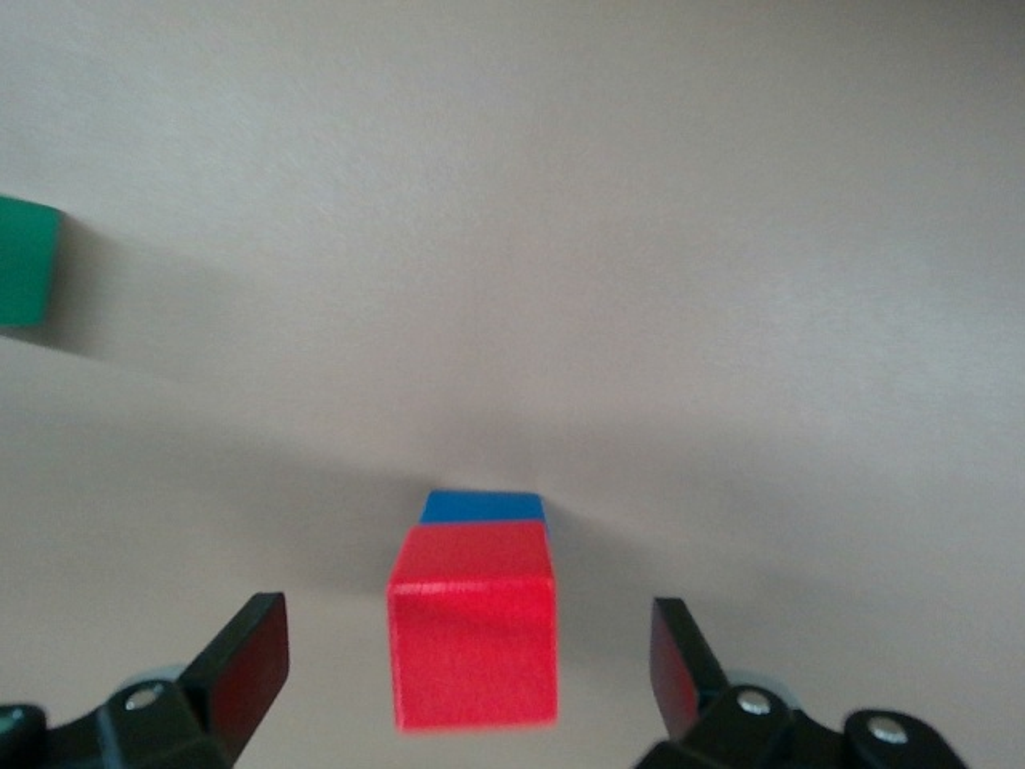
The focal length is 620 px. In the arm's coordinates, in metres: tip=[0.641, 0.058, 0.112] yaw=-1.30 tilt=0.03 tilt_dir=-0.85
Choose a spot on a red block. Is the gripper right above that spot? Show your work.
Red block: pixel (471, 585)
Where the gripper would land: (478, 566)
Error right in the picture ≈ -0.001 m
Error up in the picture ≈ -0.002 m
Picture right, in the arm's axes = (cos(yaw), sin(yaw)) = (cos(-1.30), sin(-1.30)) = (0.267, -0.964)
Picture up, in the arm's axes = (-sin(yaw), cos(yaw)) = (0.964, 0.267)
Move = error right × picture right + error up × picture up = -0.001 × (0.267, -0.964) + (-0.002) × (0.964, 0.267) = (-0.002, 0.000) m
Goal = tip + move = (0.641, 0.058) + (-0.002, 0.000) = (0.639, 0.058) m
Length of the move = √((-0.002)² + 0.000²) = 0.002 m
Lined up (within 0.02 m)? 0.002 < 0.02, so yes
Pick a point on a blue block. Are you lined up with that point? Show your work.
Blue block: pixel (446, 505)
Where the gripper would land: (478, 566)
Error right in the picture ≈ -0.015 m
Error up in the picture ≈ 0.002 m
Picture right, in the arm's axes = (cos(yaw), sin(yaw)) = (cos(-1.30), sin(-1.30)) = (0.267, -0.964)
Picture up, in the arm's axes = (-sin(yaw), cos(yaw)) = (0.964, 0.267)
Move = error right × picture right + error up × picture up = -0.015 × (0.267, -0.964) + 0.002 × (0.964, 0.267) = (-0.002, 0.015) m
Goal = tip + move = (0.641, 0.058) + (-0.002, 0.015) = (0.639, 0.073) m
Length of the move = √((-0.002)² + 0.015²) = 0.015 m
Lined up (within 0.02 m)? 0.015 < 0.02, so yes
